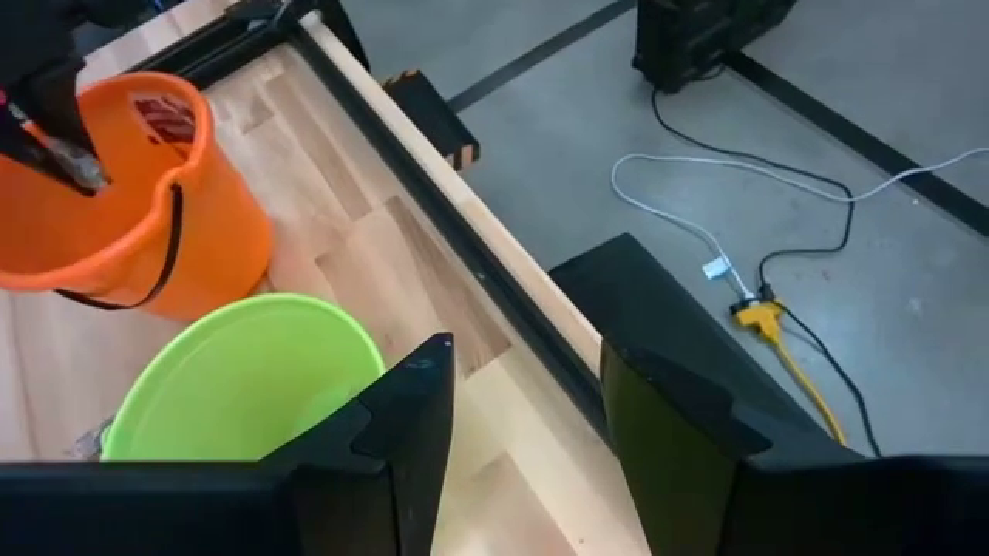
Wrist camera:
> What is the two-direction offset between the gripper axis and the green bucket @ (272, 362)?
Left by 5.7 inches; down by 3.9 inches
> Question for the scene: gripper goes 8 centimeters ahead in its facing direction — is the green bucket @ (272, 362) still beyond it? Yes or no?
Yes
